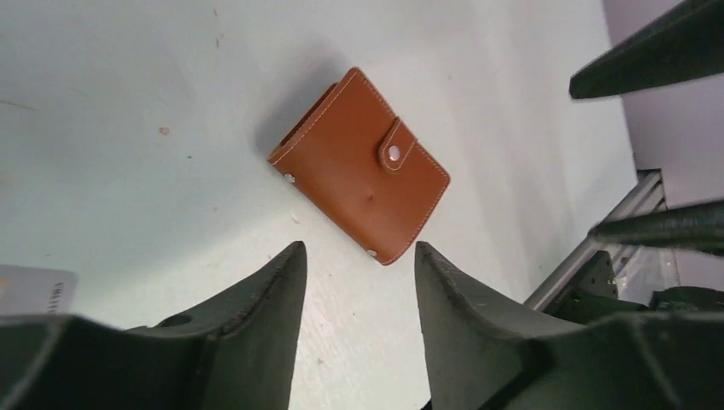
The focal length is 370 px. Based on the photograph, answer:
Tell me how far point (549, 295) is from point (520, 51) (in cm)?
24.5

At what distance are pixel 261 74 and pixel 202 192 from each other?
7.6cm

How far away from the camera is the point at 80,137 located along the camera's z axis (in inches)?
6.52

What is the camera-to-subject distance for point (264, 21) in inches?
8.40

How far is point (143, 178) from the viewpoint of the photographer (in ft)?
0.588

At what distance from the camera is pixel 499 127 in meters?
0.334

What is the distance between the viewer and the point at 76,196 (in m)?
0.164

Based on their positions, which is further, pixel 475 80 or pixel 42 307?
pixel 475 80

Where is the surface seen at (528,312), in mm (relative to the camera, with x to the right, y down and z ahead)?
(36, 23, 80)

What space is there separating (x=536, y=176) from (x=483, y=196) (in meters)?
0.085

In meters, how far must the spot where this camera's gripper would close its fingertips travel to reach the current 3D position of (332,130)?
0.088

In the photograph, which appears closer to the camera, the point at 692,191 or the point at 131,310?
the point at 131,310

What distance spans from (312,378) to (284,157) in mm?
138

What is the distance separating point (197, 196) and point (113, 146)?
4.4 centimetres

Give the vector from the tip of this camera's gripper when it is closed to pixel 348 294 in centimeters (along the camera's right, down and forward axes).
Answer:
(-0.9, 4.1, 9.5)

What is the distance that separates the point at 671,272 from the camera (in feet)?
1.866

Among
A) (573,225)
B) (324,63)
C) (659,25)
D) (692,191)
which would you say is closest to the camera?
(659,25)

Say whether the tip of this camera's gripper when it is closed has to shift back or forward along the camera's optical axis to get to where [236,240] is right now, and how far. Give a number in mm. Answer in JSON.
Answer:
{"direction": "forward", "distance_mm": 55}

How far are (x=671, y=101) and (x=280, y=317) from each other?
62.4 centimetres

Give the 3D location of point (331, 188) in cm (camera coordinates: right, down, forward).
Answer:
(-1.9, -1.1, 21.6)

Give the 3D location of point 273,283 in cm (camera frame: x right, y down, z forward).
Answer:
(-2.4, 2.1, 9.9)

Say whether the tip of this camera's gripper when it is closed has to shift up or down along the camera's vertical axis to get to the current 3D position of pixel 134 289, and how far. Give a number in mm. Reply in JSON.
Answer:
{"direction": "down", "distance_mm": 22}

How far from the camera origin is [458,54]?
305 millimetres

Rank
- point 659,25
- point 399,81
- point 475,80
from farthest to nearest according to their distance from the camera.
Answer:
point 475,80
point 399,81
point 659,25

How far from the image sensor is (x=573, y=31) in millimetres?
410

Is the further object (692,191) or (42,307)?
(692,191)

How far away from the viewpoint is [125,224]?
0.175 meters
